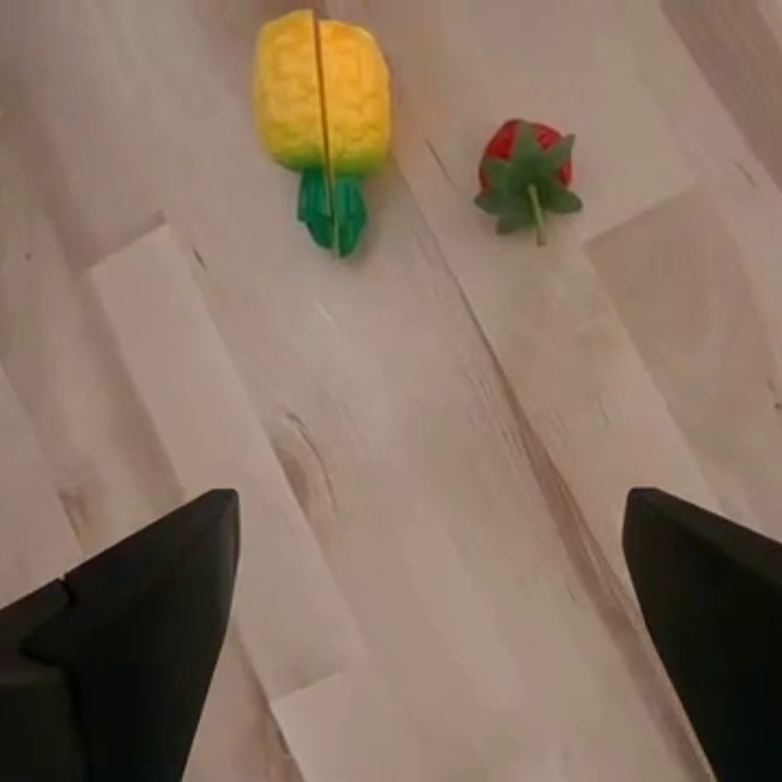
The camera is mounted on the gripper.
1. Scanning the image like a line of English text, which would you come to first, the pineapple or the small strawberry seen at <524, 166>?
the pineapple
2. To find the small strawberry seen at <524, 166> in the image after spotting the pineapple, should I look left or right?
right
